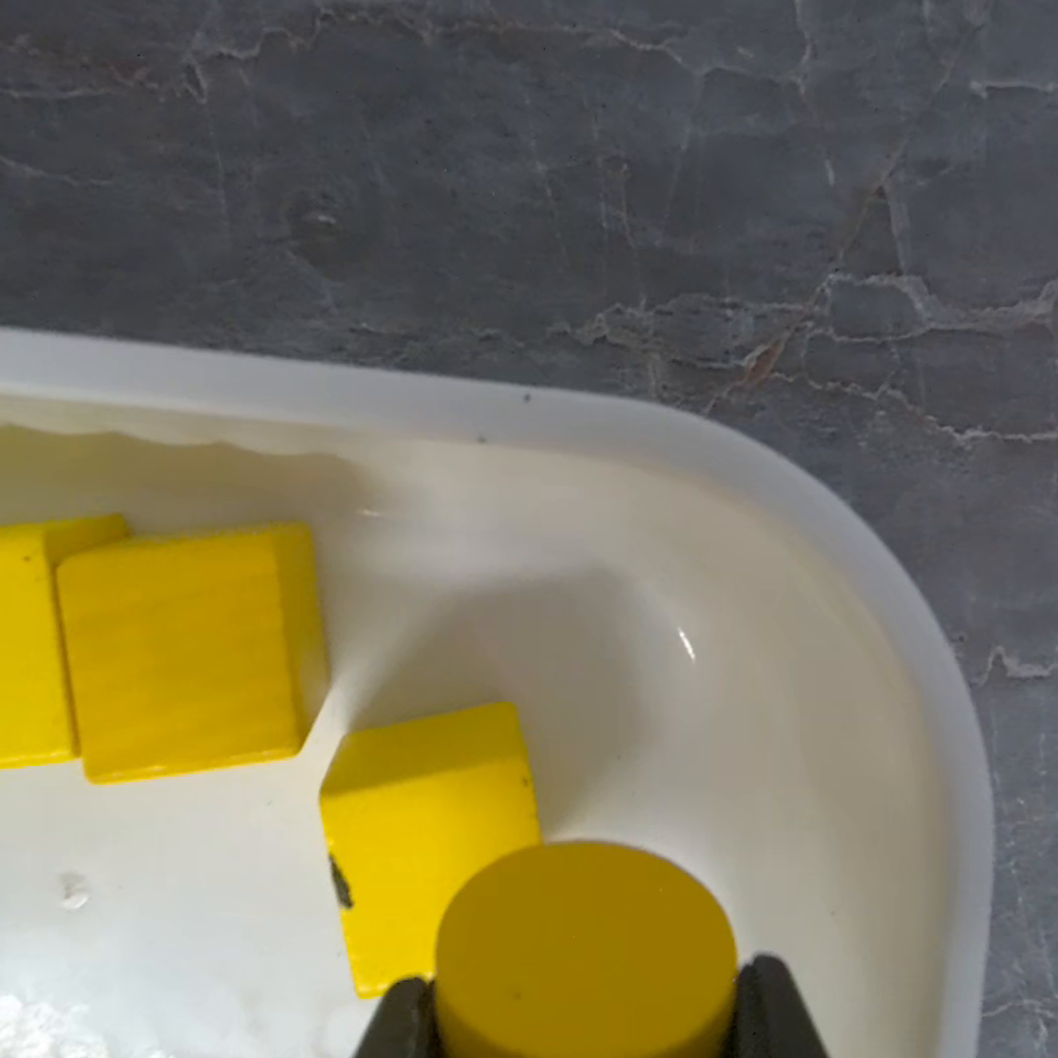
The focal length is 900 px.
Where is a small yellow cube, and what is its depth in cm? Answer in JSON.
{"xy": [427, 794], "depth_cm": 13.0}
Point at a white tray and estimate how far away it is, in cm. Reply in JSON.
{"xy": [829, 517], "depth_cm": 10.2}
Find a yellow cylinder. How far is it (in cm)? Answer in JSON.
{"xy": [585, 942], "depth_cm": 8.6}
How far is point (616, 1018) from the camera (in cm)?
8.0
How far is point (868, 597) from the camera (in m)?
0.103
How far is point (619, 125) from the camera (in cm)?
15.7
